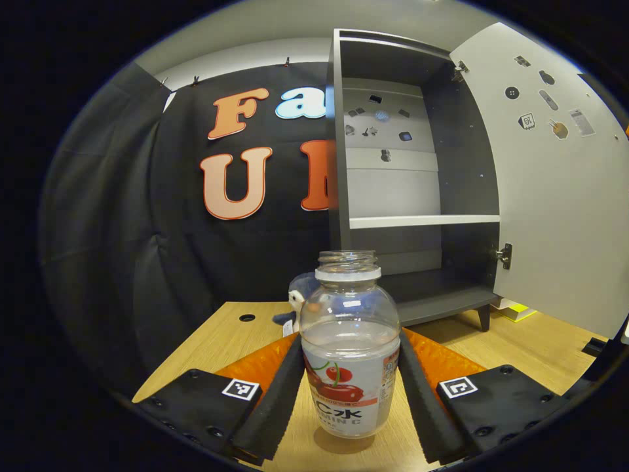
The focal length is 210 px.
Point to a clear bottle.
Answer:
(350, 340)

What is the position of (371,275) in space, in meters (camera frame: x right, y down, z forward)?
(0.031, 0.025, 0.110)

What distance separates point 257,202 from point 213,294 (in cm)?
53.0

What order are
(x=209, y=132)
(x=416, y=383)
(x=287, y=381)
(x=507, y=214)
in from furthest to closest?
(x=209, y=132) → (x=507, y=214) → (x=287, y=381) → (x=416, y=383)

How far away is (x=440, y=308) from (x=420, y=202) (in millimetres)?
401

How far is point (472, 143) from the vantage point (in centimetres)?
38.2

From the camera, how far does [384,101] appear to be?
0.581 m

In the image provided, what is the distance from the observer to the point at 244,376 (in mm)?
82

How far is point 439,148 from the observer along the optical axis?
54.5 centimetres

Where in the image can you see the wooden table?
[521,340]

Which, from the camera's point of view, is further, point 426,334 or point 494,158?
point 426,334

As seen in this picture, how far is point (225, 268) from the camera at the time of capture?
83.5cm

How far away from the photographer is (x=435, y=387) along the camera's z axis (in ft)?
0.191

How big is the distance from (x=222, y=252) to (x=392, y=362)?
2.809ft

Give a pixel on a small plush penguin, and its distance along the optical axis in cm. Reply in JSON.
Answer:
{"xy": [296, 299], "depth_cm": 42.4}

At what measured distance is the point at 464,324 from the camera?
0.416 metres

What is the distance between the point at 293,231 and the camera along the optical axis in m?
0.806

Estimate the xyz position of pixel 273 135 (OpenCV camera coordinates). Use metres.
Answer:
(-0.190, -0.480, 0.787)

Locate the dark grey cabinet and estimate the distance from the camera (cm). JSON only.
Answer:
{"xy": [341, 164], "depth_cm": 31.3}

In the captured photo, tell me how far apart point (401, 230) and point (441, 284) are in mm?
218

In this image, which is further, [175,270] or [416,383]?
[175,270]
